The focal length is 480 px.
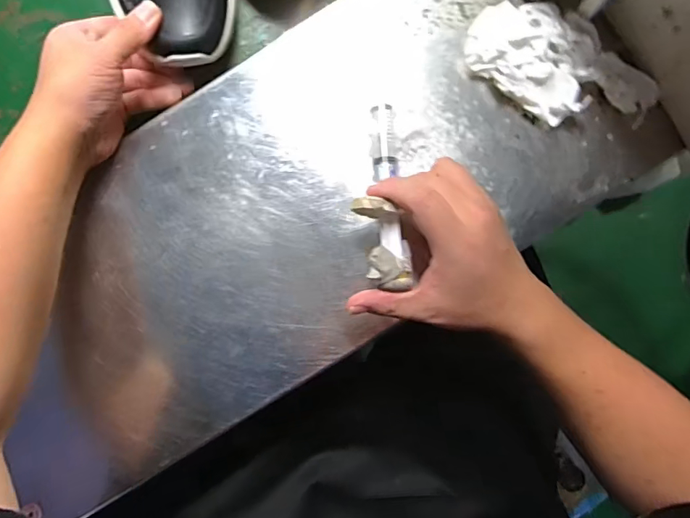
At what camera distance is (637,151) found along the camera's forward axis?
373mm

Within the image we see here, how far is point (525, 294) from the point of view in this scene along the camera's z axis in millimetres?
332

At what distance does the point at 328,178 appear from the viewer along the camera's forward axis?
0.368 m

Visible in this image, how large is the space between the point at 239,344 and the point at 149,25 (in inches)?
9.50

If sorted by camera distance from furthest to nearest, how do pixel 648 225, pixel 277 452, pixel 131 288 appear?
pixel 648 225 → pixel 277 452 → pixel 131 288

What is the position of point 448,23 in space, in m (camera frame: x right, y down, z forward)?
(0.077, -0.179, 0.368)

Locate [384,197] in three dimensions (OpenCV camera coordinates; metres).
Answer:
(0.024, -0.038, 0.301)

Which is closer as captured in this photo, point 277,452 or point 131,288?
point 131,288

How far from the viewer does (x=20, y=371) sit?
28.0 cm

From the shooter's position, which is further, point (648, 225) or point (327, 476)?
point (648, 225)

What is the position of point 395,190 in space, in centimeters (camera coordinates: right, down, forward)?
(3.0, -4.2, 29.6)

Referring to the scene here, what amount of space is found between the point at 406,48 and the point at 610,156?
174 millimetres

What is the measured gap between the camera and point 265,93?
14.47 inches

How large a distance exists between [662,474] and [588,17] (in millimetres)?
312

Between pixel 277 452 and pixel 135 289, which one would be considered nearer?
pixel 135 289

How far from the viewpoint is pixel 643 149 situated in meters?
0.374

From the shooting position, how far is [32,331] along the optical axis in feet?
0.947

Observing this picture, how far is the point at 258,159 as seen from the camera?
367 millimetres

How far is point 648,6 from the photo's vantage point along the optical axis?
32.6cm

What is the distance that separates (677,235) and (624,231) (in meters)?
0.091

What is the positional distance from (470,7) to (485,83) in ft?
0.195

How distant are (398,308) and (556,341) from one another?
0.366 feet

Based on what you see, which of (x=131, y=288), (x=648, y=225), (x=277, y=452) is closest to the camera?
(x=131, y=288)
